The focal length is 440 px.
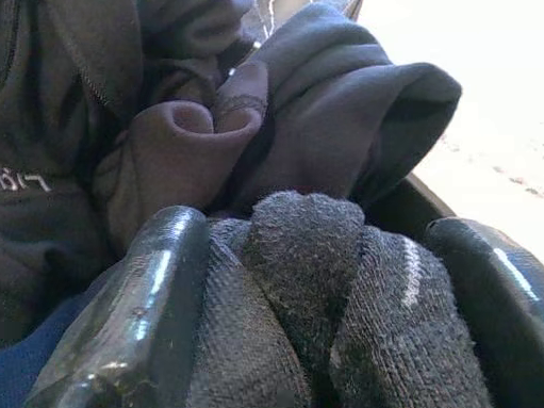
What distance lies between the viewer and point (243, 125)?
0.15 meters

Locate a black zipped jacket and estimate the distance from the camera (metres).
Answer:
(33, 90), 0.130 metres

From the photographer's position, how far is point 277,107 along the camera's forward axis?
16.5cm

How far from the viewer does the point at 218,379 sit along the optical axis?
6.9 centimetres

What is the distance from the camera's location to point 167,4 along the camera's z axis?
14.3 centimetres

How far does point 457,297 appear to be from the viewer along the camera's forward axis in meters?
0.08

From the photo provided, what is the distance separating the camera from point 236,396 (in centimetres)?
6.8

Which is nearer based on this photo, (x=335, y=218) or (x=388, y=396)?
(x=388, y=396)

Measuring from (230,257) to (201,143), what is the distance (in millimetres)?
58

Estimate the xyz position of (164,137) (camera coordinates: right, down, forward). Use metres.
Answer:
(-0.034, -0.021, 0.135)

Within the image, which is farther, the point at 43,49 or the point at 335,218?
the point at 43,49

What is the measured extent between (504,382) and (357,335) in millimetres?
22

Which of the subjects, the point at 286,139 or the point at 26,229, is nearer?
the point at 26,229

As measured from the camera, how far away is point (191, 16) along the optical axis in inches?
5.88

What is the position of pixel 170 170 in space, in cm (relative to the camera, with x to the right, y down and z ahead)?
(-3.2, -1.1, 13.9)

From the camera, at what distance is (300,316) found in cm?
7.8

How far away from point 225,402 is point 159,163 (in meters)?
0.09

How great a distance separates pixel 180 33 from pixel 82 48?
0.127ft

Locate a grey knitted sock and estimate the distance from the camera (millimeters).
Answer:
(330, 325), 77 millimeters
